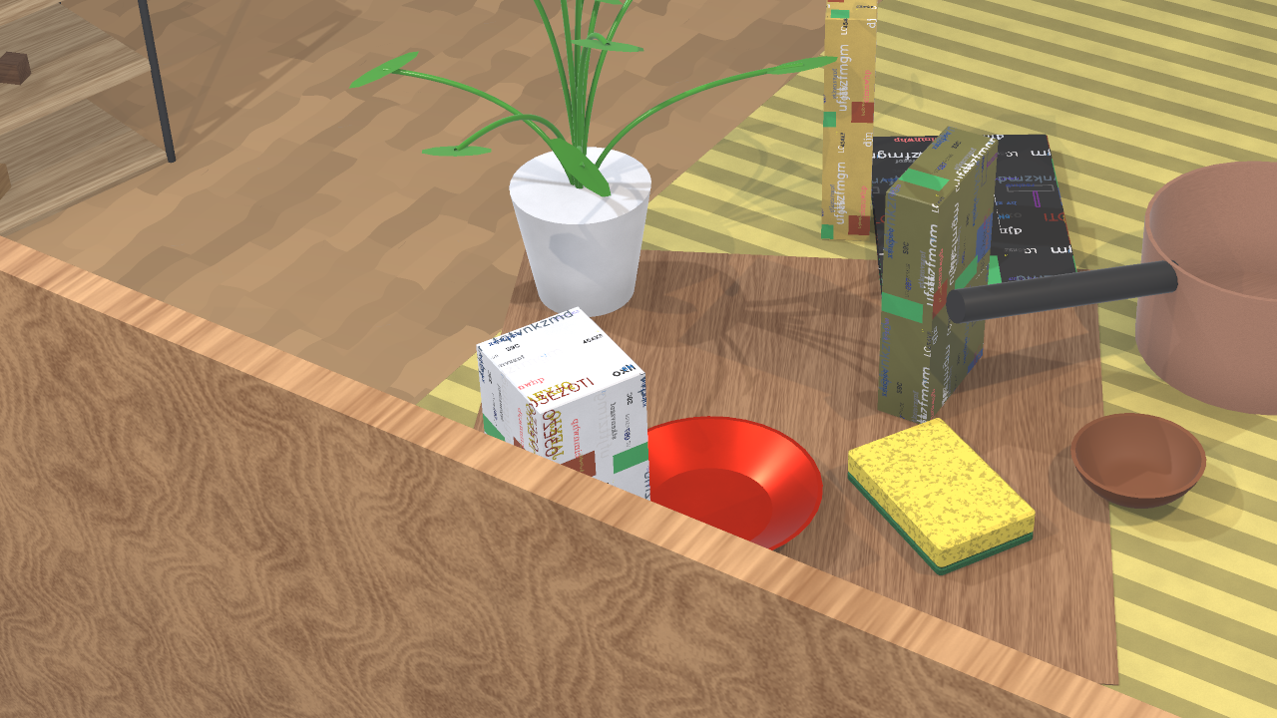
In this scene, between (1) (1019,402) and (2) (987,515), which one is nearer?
(2) (987,515)

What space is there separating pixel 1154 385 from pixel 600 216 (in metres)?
0.40

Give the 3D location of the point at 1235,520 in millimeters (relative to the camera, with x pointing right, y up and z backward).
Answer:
(379, -102, -1453)

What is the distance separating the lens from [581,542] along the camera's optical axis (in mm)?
899

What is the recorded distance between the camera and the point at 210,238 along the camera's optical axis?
290.9cm

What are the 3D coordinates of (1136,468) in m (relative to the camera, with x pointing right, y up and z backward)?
(0.324, -0.071, -1.489)

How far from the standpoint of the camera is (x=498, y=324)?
274.2 cm

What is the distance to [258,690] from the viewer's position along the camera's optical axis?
110.5 cm

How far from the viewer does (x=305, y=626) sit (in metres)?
1.05

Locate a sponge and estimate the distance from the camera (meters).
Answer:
(940,496), 1.443 meters

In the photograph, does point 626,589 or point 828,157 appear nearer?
point 626,589

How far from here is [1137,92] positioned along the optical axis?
187.2cm

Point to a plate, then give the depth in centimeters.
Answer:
(734, 477), 149.5 centimeters

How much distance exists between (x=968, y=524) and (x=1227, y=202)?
0.36m

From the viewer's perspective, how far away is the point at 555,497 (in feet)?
2.94

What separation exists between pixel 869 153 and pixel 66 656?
72.8cm

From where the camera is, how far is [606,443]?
50.42 inches

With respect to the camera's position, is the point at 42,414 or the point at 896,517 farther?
the point at 896,517

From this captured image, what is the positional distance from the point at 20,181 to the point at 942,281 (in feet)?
6.07
